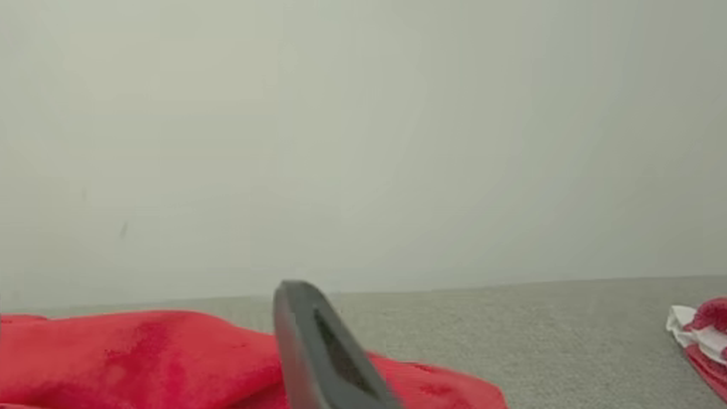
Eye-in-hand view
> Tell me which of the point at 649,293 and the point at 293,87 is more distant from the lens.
The point at 293,87
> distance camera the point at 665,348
Approx. 16.7 inches
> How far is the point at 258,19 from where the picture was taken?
Approx. 22.9 inches
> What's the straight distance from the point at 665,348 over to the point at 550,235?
Approx. 10.0 inches
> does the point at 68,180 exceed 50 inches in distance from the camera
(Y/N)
N
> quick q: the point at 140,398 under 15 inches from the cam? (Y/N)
Y
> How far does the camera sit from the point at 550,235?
Approx. 26.5 inches
